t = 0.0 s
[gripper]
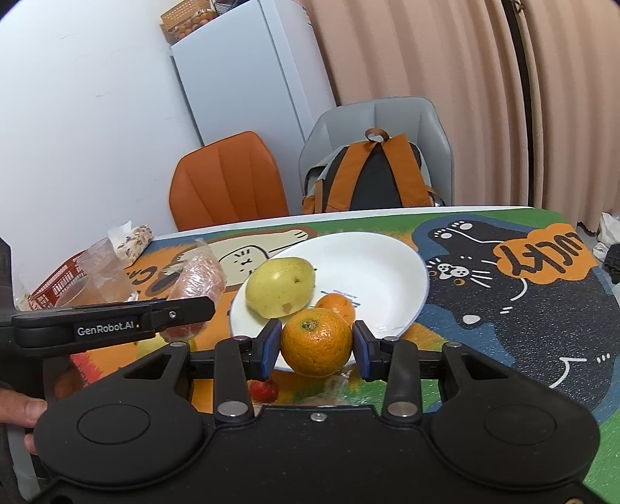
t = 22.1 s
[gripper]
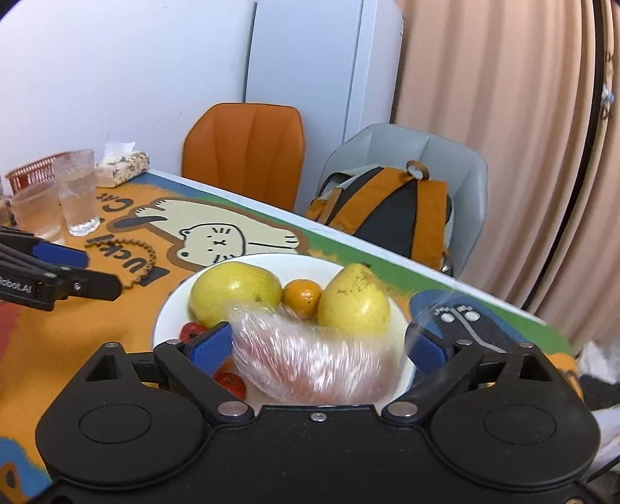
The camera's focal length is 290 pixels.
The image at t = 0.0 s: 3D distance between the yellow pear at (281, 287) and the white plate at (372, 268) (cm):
11.1
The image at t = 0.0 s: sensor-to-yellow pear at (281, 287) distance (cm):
28.6
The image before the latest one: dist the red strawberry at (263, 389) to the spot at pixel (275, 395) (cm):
1.2
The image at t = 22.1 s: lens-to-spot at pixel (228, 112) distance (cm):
100.1
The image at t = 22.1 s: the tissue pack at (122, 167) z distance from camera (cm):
52.9
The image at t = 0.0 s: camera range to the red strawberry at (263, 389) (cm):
22.7
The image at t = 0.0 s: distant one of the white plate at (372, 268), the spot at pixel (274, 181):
spot at pixel (274, 181)
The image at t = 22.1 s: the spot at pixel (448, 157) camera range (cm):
68.0
